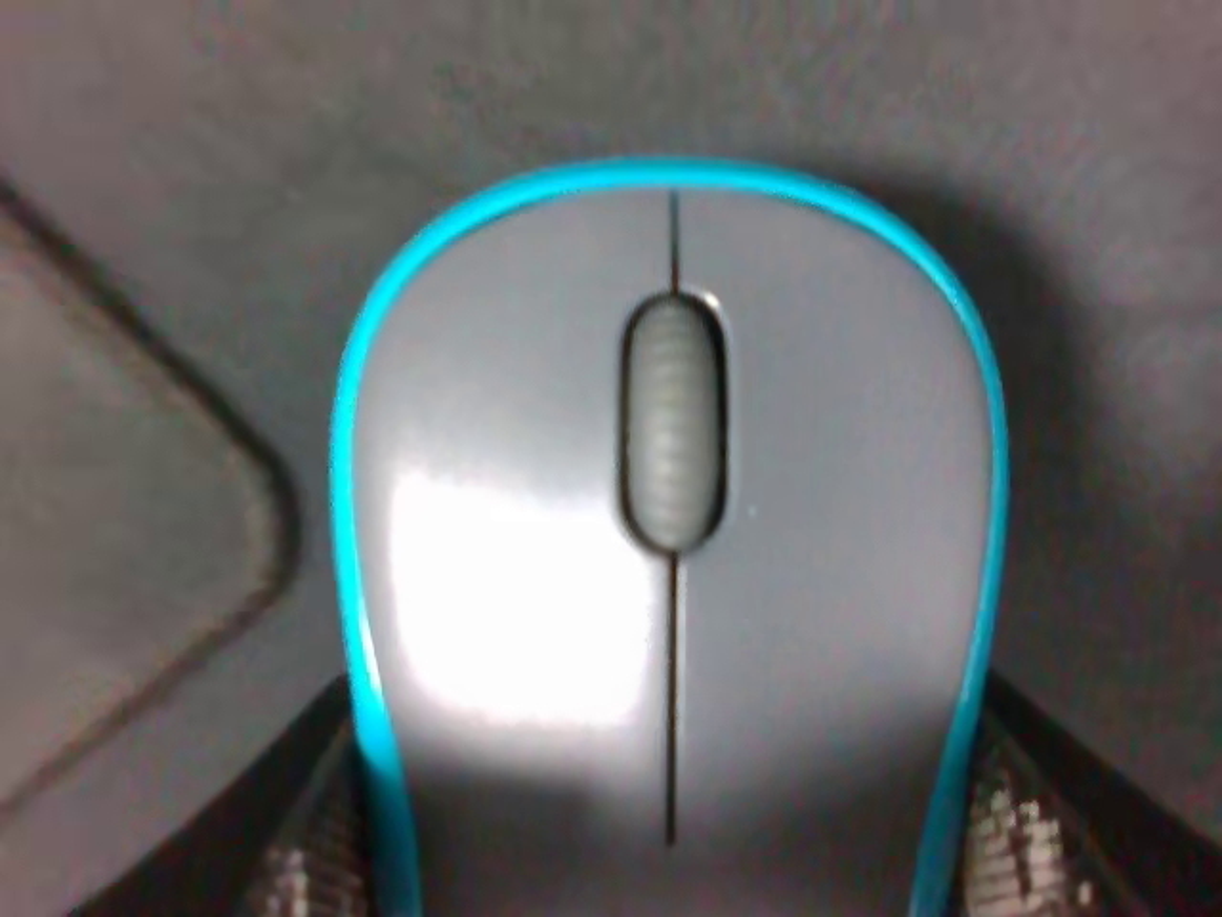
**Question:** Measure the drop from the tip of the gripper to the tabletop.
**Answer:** I'd estimate 4.4 centimeters.

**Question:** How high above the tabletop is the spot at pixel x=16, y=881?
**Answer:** It's 0.0 centimeters up.

